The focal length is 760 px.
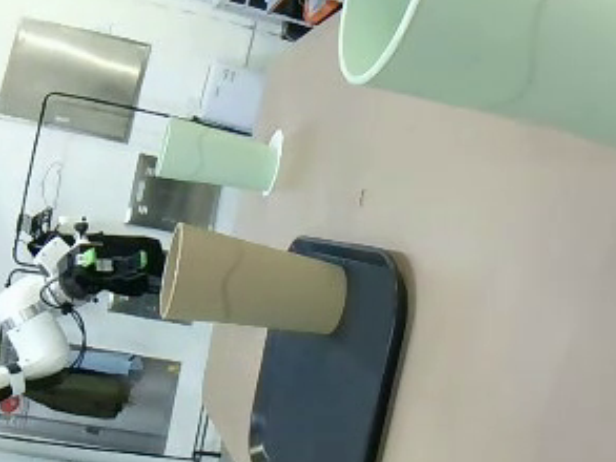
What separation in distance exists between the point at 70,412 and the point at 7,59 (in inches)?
84.18

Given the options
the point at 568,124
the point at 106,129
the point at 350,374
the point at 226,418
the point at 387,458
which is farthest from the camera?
the point at 106,129

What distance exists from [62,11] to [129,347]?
208.4 centimetres

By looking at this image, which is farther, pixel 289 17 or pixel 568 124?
pixel 289 17

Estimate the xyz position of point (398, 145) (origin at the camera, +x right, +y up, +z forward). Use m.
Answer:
(0.077, 0.074, 0.653)

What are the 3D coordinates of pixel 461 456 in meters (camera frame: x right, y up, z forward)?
(0.094, -0.137, 0.446)

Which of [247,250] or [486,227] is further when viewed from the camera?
[247,250]

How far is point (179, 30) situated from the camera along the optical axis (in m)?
4.544

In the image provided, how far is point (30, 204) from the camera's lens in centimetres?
425.0

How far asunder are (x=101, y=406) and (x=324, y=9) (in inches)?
100.96

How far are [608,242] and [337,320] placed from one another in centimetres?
36.1

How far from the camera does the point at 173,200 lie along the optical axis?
445.0 cm

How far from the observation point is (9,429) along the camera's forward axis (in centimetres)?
428.0

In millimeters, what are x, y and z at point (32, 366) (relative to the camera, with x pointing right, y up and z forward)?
(-491, -232, 1282)

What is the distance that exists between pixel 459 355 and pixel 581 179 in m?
0.146

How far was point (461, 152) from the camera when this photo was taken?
0.537 metres

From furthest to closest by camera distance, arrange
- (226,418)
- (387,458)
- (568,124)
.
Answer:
(226,418) → (387,458) → (568,124)

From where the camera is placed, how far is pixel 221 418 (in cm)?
108.0

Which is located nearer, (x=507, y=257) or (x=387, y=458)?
(x=507, y=257)

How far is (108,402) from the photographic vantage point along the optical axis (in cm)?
431.4

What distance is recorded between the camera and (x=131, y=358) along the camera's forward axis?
445.0cm

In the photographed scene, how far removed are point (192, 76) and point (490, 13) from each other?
14.631ft

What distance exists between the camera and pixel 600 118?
282 millimetres
